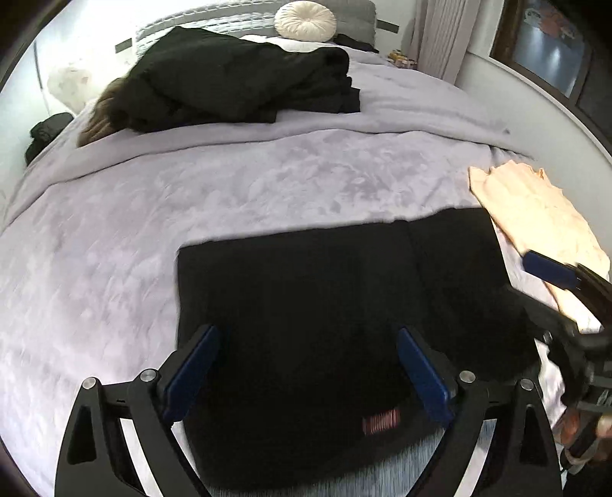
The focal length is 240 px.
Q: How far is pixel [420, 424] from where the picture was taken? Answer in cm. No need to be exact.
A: Maybe 9 cm.
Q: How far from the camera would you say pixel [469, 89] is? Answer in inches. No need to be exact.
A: Estimated at 37 in.
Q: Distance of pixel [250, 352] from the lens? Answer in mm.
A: Approximately 110 mm.
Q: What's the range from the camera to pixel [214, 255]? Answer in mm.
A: Somewhere near 137 mm.
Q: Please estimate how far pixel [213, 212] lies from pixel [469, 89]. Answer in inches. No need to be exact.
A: Just about 67 in.
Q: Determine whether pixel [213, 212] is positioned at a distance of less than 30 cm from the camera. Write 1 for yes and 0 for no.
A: 1
